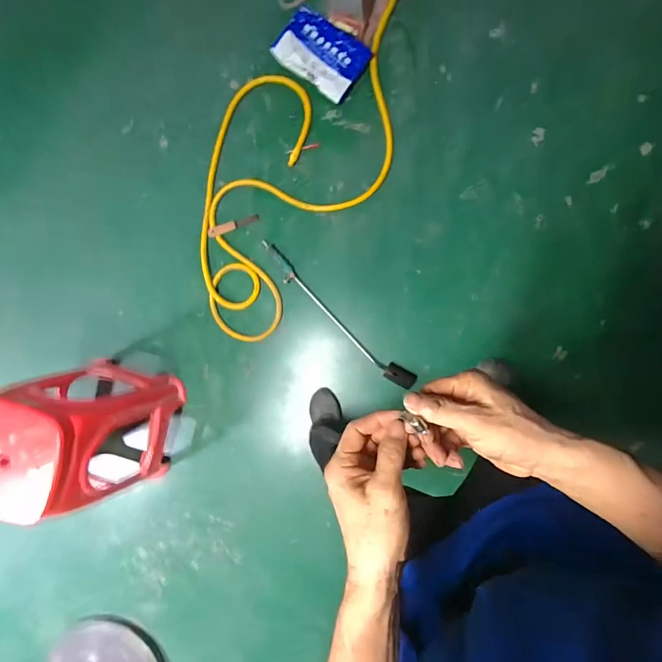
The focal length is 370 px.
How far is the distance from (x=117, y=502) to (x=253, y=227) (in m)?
1.04

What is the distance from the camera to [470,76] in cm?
119.2

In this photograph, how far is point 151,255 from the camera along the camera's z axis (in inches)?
69.38

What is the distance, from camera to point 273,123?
125.2 cm

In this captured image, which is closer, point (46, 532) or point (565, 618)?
point (565, 618)

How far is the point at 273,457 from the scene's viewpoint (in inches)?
53.45

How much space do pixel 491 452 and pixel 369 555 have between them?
0.12 m

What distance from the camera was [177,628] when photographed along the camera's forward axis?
132.0 centimetres

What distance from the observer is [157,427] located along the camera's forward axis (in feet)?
3.89

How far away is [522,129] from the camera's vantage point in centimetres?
117.3

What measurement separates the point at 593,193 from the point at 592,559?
119.9 centimetres

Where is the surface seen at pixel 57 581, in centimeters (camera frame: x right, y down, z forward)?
(-103.5, 94.5, 143.6)

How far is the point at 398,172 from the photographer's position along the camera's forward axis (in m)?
1.23

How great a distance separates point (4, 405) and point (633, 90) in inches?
76.55

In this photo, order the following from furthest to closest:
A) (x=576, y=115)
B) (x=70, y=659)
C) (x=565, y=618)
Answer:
(x=70, y=659) → (x=576, y=115) → (x=565, y=618)

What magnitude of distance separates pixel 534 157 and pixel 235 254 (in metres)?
1.01

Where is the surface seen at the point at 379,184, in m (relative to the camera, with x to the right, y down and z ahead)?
(0.163, -0.489, 1.245)

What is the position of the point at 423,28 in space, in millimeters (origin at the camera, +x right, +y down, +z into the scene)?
(305, -997, 1233)

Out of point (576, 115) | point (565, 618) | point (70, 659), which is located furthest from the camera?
point (70, 659)

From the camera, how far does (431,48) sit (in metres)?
1.23

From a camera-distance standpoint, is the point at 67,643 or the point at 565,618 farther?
the point at 67,643

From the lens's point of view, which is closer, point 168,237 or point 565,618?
point 565,618

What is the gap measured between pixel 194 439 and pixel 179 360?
0.913 ft
